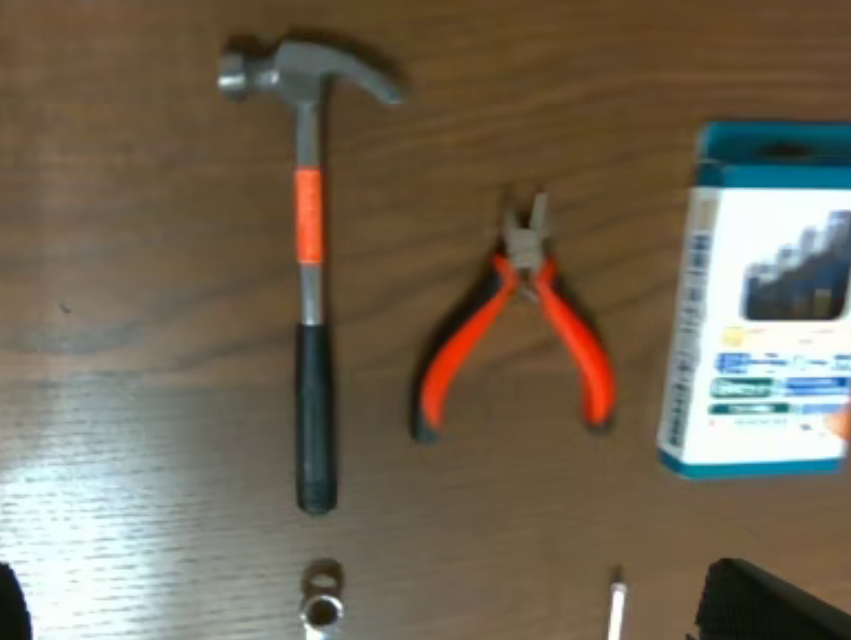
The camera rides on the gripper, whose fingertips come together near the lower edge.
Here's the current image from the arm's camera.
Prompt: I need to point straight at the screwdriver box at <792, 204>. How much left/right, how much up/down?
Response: Right 175 millimeters and up 9 millimeters.

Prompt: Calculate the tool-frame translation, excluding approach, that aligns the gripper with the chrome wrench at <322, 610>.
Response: Left 12 millimeters and down 159 millimeters.

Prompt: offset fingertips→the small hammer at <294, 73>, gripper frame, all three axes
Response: Left 20 millimeters, up 57 millimeters and forward 198 millimeters.

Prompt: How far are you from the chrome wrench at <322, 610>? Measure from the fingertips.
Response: ~231 millimeters.

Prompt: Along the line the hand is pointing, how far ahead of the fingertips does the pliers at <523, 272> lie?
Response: ~207 millimeters.

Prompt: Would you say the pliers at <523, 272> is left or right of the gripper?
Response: Right.

